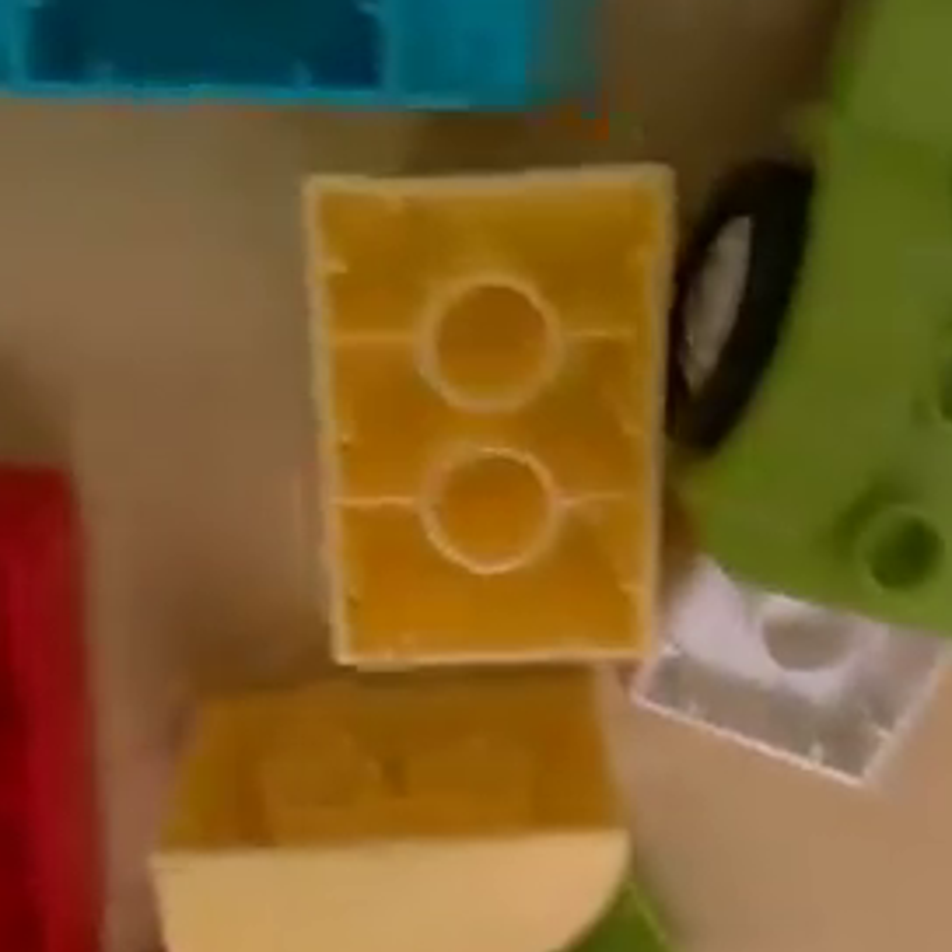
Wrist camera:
### quick one: in the image, would the small white block at (792, 670) go down or up to get to the sloped yellow block at (397, 845)?
down

### Imagine someone sliding the sloped yellow block at (397, 845) over to the small white block at (792, 670). Right or left, in the image?
right

### In this image, would the yellow brick at (491, 530) be right or left of the small white block at (792, 670)?
left

### Estimate the width of the yellow brick at (491, 530): is it above 7 centimeters? Yes or no?
no

### Where is the sloped yellow block at (397, 845) vertically in the frame compared to the yellow brick at (491, 530), up or down?
down

